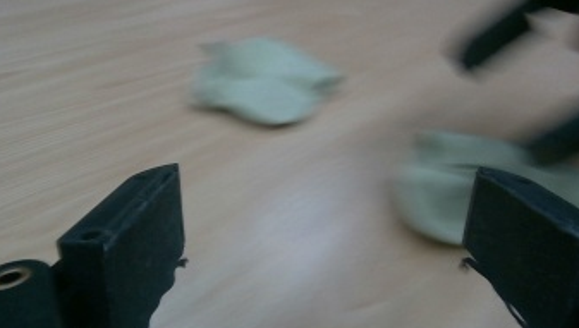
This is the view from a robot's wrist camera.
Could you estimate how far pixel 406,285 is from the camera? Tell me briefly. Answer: 16.8 centimetres, roughly.
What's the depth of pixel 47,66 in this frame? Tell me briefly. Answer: Close to 28.8 centimetres.
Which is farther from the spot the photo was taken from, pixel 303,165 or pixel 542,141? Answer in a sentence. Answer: It's pixel 303,165.
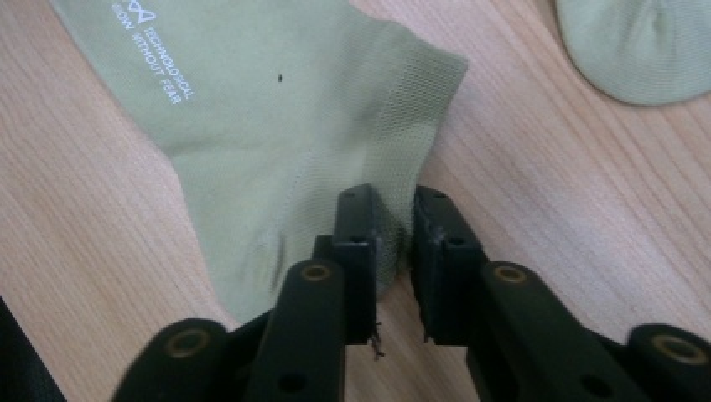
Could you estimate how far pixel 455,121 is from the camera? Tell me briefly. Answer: 11.5 centimetres, roughly.
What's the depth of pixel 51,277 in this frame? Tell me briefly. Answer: Close to 11.5 centimetres.
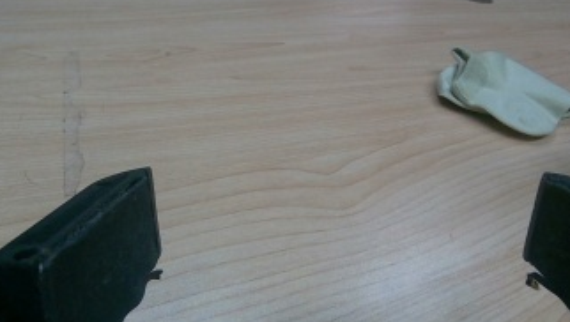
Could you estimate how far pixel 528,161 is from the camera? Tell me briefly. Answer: 22.3 centimetres, roughly.
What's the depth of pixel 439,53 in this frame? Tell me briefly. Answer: Close to 34.5 centimetres.
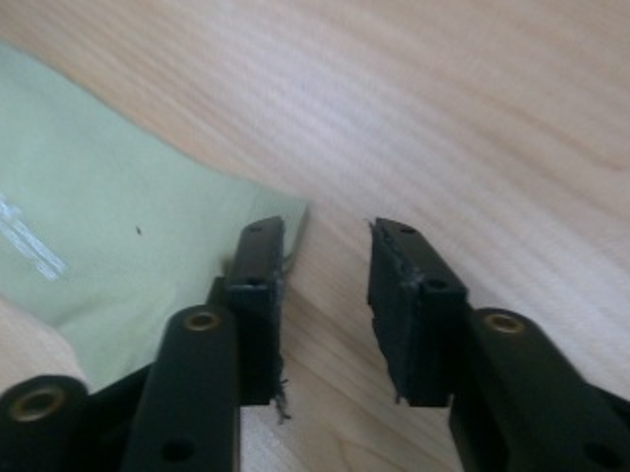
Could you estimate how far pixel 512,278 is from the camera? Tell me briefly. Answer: 14.5 centimetres, roughly.
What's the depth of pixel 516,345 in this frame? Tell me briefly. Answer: Close to 6.8 centimetres.
